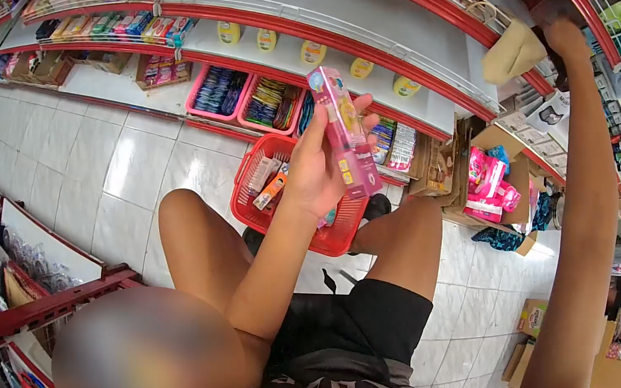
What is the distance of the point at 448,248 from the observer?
1.114 meters

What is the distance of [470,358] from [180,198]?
1.668 metres

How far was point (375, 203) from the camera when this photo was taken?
3.315ft

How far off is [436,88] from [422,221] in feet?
1.015

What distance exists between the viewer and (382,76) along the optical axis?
0.672 meters

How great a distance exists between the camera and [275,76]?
63.9 cm

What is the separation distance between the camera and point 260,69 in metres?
0.638

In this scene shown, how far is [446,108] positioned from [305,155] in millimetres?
667

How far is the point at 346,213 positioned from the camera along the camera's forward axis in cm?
96.6

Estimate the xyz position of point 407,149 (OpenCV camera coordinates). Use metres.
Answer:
(0.373, -0.174, 0.934)

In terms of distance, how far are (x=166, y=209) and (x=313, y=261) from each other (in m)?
0.647

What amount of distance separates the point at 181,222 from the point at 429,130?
71.5 cm

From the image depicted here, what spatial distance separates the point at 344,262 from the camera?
3.281ft

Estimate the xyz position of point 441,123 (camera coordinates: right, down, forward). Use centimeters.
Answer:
(41.1, -22.5, 71.1)

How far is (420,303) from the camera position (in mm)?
453

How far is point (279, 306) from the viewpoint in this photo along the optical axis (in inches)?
13.14

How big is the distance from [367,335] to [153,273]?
0.822m

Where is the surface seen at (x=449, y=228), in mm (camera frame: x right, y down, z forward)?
(686, 168, 1123)
